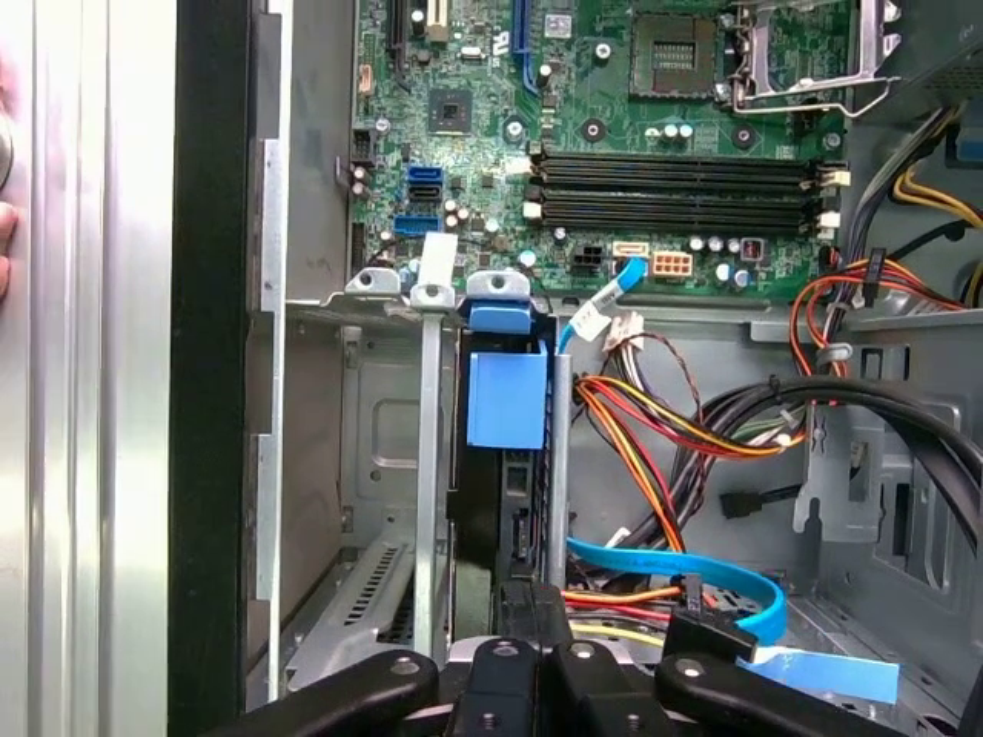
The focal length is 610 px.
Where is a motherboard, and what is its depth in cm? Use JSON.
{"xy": [569, 134], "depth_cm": 30.8}
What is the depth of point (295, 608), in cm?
23.4
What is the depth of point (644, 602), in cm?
17.2
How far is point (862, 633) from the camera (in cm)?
27.1
